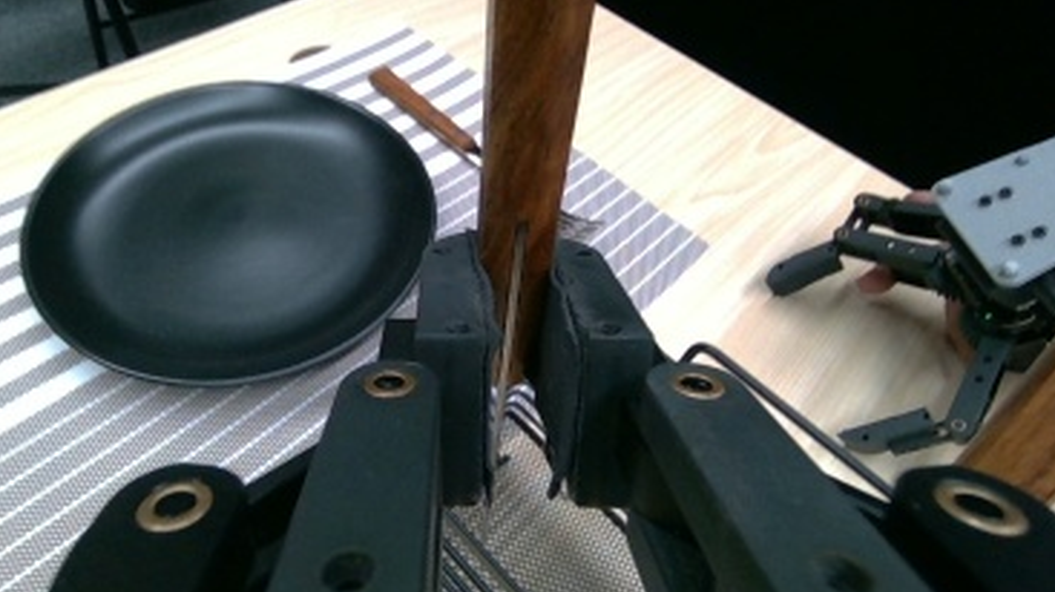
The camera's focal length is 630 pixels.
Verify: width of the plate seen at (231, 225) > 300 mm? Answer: No.
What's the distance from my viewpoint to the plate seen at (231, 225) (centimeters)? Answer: Roughly 35.0 cm.
